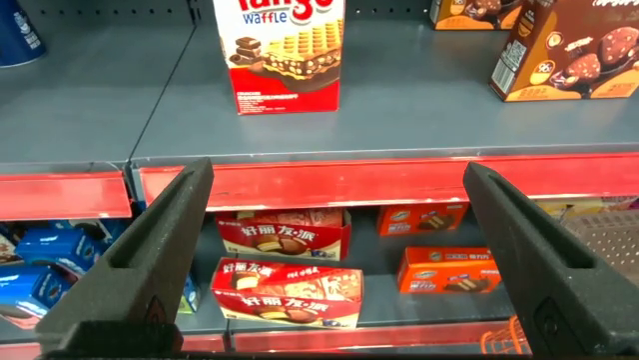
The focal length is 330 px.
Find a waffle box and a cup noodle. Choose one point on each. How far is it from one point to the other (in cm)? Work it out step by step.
Waffle box: at (290, 294), depth: about 48.2 cm
Cup noodle: at (281, 34), depth: about 24.3 cm
Offset across the image: about 27.9 cm
Depth offset = 48.2 - 24.3 = 23.9 cm
Straight-line distance = sqrt(offset across the image^2 + depth offset^2) = sqrt(27.9^2 + 23.9^2) = 36.7 cm
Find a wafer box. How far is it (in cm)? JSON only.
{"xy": [437, 269], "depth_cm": 54.5}
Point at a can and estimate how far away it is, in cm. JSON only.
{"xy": [23, 49], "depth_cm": 34.6}
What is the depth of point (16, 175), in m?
0.248
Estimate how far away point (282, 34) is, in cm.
24.3
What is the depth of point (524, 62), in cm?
28.9
